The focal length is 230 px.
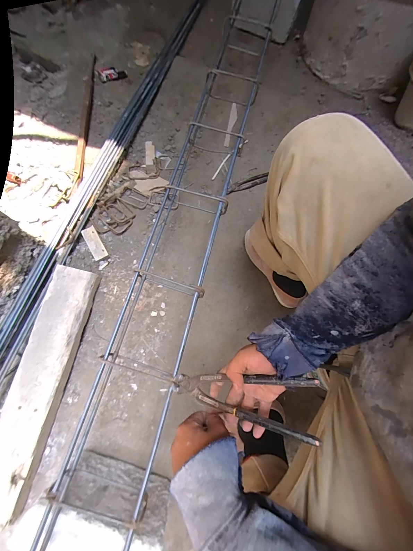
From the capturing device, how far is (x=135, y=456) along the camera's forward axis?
57.7 centimetres

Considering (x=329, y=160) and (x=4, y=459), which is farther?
(x=4, y=459)

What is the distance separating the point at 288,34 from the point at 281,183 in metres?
1.019

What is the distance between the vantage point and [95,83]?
853 millimetres

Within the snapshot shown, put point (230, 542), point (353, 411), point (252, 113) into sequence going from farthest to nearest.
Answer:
point (252, 113)
point (353, 411)
point (230, 542)

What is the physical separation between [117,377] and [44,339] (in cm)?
20.5

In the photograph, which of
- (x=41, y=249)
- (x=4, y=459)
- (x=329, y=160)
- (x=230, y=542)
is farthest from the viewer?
(x=41, y=249)

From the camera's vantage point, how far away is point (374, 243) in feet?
0.936

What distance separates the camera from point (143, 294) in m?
0.688

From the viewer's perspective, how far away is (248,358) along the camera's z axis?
0.320m

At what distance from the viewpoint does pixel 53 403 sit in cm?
56.2

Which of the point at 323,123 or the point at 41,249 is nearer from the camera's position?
the point at 323,123

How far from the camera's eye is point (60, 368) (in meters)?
0.575

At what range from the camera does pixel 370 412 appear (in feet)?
0.861

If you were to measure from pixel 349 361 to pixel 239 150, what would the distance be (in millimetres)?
560

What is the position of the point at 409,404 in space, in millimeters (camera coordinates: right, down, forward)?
(213, 135, 243)

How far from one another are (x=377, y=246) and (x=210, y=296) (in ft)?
1.524

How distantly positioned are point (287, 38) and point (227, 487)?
1.414 metres

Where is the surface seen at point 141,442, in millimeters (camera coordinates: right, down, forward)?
(-165, 422, 588)

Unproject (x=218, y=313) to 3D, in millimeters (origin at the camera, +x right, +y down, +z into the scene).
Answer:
(34, 111, 672)

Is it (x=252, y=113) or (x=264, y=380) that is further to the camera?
(x=252, y=113)

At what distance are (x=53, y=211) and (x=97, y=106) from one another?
1.433 ft

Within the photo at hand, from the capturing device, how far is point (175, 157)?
2.724 feet
